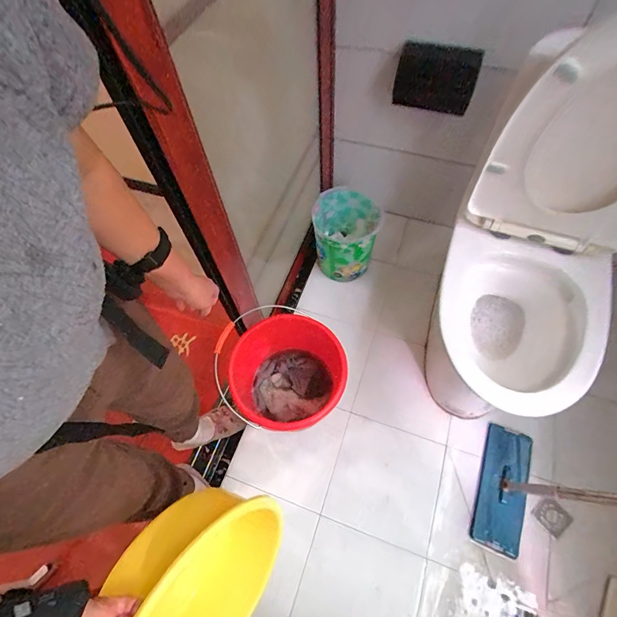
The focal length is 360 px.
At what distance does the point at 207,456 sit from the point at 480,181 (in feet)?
3.52

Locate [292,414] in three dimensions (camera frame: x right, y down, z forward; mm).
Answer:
(-48, 312, 1050)

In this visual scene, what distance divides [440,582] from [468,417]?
45.0 cm

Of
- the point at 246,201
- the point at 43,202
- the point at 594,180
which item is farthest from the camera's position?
the point at 246,201

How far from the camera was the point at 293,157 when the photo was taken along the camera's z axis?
1046mm

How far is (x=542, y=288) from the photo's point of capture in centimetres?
99.2

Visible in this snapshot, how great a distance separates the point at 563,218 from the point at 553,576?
3.073 feet

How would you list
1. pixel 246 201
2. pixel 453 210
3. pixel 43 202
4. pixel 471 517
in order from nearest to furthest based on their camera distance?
pixel 43 202 → pixel 471 517 → pixel 246 201 → pixel 453 210

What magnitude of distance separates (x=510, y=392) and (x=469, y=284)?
16.03 inches

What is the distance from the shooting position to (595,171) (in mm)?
829

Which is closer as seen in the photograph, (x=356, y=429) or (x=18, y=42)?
(x=18, y=42)

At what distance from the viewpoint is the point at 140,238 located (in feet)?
1.52

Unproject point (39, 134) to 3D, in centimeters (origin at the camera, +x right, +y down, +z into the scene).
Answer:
(-15.1, -9.8, 20.0)

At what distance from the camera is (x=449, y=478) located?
1.06 meters

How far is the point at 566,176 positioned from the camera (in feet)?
2.72

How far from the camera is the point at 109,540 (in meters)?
0.71

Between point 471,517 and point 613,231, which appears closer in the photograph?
point 613,231

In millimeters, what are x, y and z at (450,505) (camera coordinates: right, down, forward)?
(408, 565, 1027)

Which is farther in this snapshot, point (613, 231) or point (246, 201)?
point (246, 201)

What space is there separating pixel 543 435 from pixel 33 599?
1.50m

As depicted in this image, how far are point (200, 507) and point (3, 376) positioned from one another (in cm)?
49.8

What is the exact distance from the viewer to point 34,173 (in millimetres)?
199

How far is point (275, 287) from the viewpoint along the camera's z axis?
4.470ft
